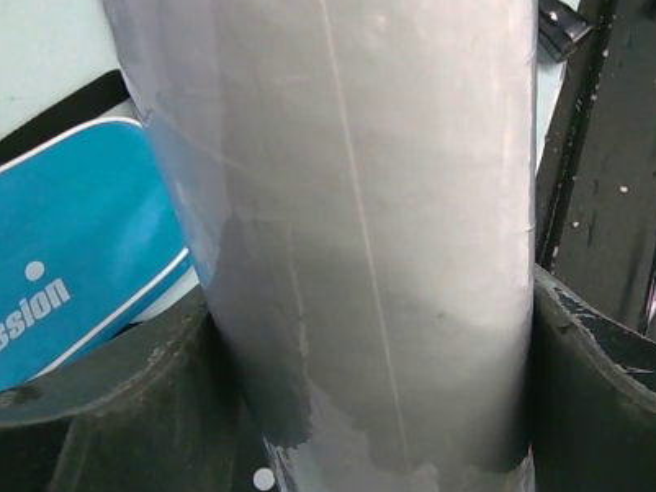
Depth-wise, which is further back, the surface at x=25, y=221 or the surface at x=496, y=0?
the surface at x=25, y=221

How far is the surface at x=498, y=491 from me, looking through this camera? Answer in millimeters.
123 millimetres

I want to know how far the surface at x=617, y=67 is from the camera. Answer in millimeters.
382 millimetres

